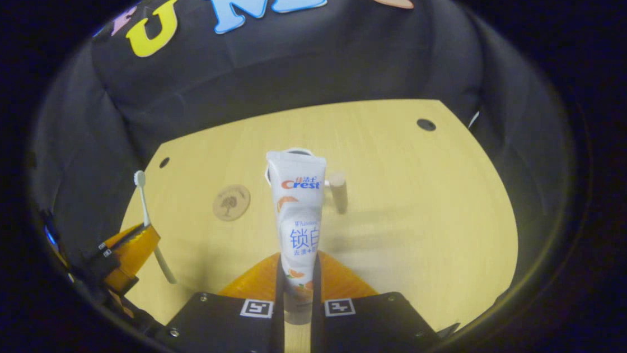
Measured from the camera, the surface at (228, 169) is 0.437 m away.
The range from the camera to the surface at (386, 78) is 0.486 m.
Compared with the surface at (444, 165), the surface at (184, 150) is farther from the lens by 0.208 m.
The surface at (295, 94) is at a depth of 0.556 m.
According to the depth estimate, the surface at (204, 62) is 0.416 m from the camera.
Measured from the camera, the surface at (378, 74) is 0.477 m away.
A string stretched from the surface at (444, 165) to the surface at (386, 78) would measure 0.376 m.
